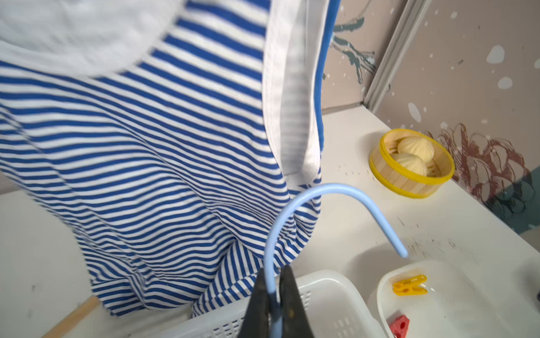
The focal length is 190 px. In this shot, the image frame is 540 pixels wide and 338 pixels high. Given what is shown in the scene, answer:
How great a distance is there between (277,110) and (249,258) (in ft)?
0.632

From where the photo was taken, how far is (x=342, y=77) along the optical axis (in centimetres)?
65.7

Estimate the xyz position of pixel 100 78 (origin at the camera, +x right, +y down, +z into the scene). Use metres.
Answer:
(-0.102, -0.051, 0.115)

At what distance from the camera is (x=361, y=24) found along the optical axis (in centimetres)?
55.2

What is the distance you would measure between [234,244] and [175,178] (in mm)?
111

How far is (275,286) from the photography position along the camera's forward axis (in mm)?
84

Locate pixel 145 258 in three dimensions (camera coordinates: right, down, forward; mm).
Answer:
(-146, 98, 229)

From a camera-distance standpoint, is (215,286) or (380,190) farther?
(380,190)

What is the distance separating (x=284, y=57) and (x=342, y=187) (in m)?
0.061

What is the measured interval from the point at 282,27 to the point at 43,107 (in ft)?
0.560

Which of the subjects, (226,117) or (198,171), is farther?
(198,171)

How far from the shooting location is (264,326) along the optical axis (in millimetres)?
64

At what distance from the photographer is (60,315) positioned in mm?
284

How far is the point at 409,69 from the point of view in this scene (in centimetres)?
59.3

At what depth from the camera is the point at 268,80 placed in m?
0.098

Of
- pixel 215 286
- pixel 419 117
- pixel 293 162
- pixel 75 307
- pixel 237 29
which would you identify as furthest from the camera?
pixel 419 117

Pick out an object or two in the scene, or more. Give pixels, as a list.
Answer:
- pale blue hanger [332,187]

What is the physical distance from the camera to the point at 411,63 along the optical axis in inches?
23.02
